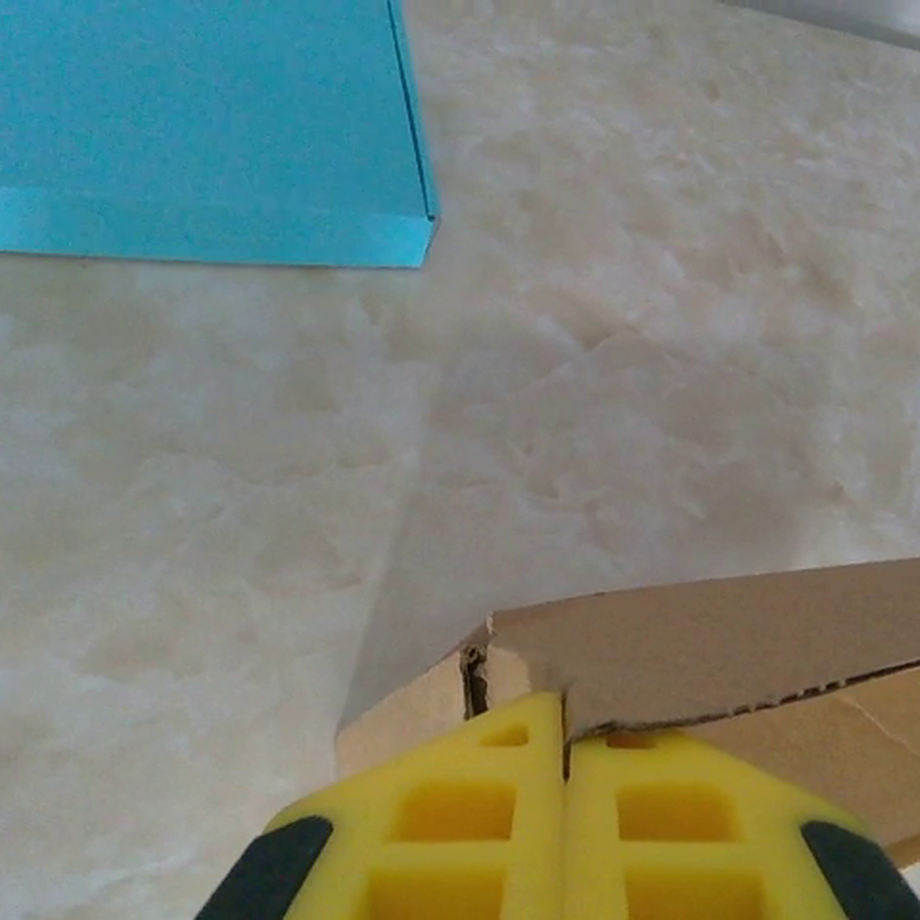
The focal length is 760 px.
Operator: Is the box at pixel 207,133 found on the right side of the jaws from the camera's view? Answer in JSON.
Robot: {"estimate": false}
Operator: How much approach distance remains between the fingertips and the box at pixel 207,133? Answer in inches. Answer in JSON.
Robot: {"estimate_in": 9.0}
